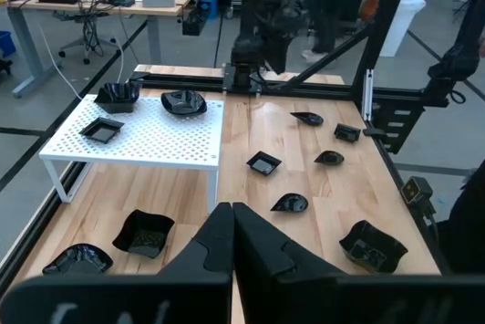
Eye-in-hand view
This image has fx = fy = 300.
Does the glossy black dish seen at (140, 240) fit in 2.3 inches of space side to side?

no

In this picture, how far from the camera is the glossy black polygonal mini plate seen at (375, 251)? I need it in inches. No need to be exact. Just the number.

20

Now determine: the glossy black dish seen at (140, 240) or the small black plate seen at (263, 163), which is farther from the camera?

small black plate

